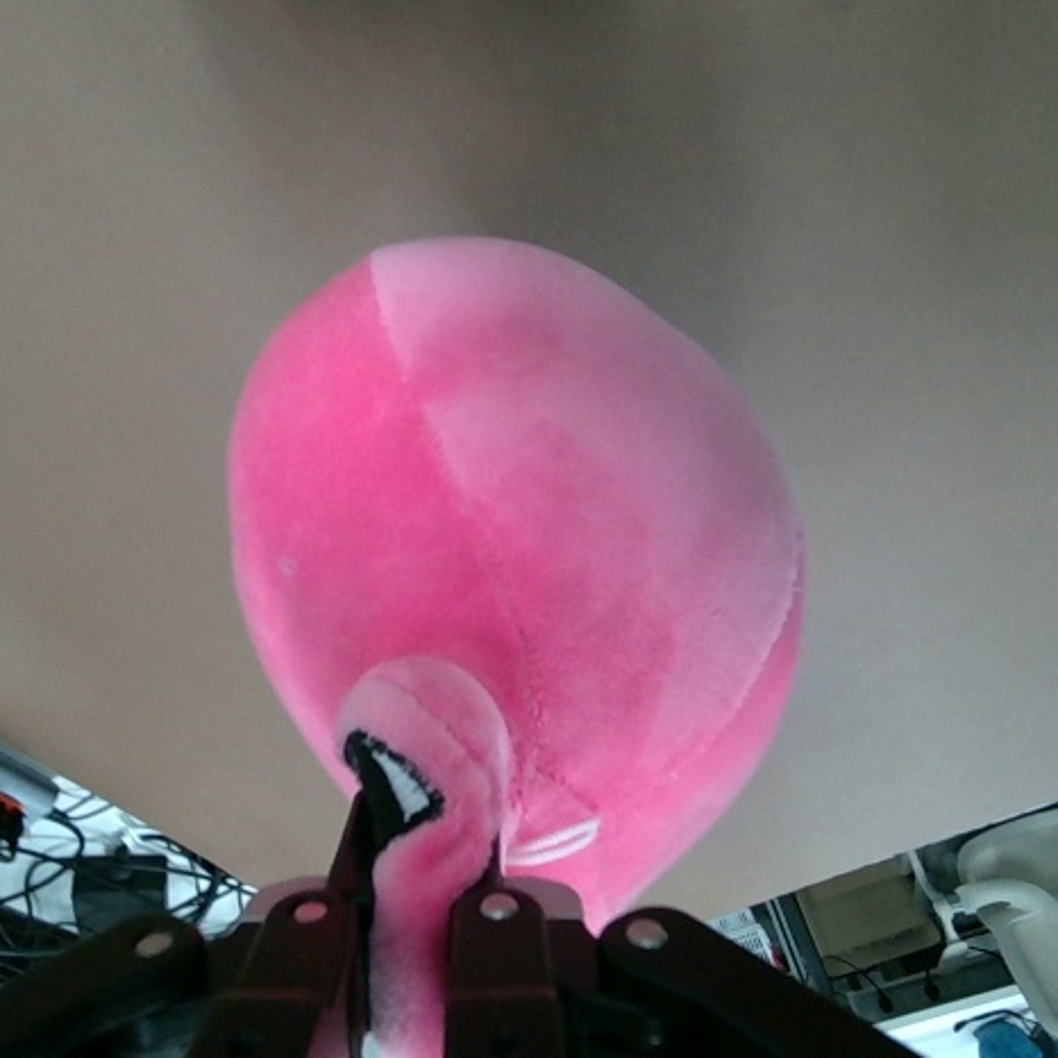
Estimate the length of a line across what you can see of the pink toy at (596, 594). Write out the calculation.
Physical span ≈ 11.2 cm
Edges: (279, 692), (800, 531)
Span in the image = sqrt((800 - 279)^2 + (692 - 531)^2) = 545 px
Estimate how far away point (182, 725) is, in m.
0.671
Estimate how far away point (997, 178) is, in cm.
46.1
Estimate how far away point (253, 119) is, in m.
0.384
